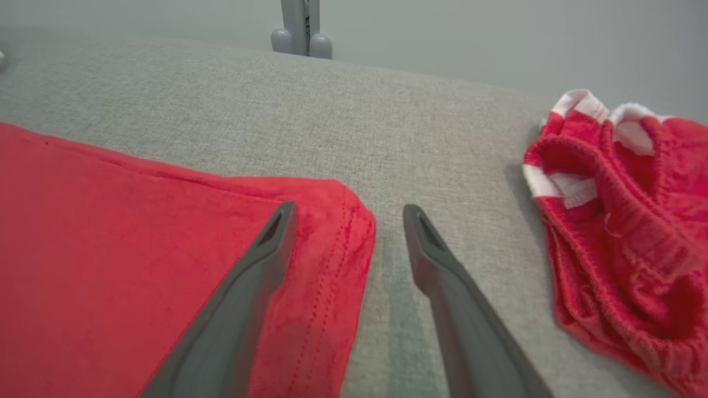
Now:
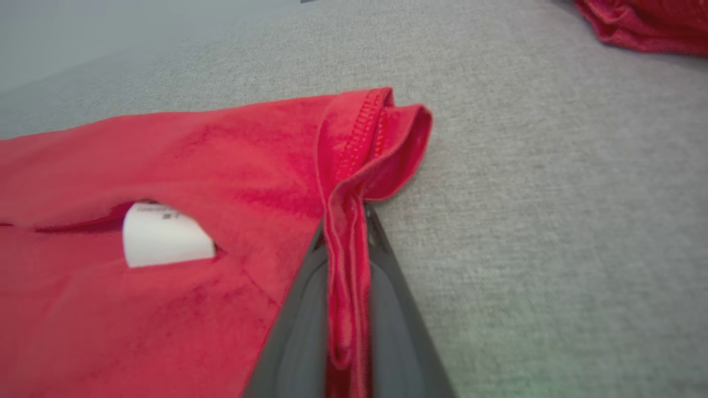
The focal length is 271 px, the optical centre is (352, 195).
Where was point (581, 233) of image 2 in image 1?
out of view
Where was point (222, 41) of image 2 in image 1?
[128, 104]
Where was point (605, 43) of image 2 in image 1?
[560, 326]
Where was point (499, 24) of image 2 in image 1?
[456, 237]
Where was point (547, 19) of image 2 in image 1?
[510, 248]
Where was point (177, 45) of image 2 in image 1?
[73, 82]
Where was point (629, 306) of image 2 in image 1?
out of view
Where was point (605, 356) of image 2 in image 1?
out of view
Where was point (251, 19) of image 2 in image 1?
[183, 73]
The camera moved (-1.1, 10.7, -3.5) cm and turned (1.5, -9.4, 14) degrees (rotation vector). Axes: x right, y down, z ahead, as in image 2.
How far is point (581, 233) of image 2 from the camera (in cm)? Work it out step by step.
Same point in image 1: out of view, so can't triangulate
Depth ≈ 8.2 cm
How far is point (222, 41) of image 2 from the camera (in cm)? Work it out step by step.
Same point in image 1: (128, 104)
Lens distortion: small
With the camera's turn undone = (128, 104) rotated by (-1.5, 9.4, -14) degrees = (183, 167)
Disparity in y = 167 − 41 = 126 px
Pixels from centre = 167 − 195 = -28 px
Depth = (focal length × move down − pixels from centre × move ahead) ÷ disparity = (271 × 10.7 − (-28) × (-3.5)) ÷ 126 = (2899.7 − 98) ÷ 126 = 2801.7 ÷ 126 = 22.2 cm
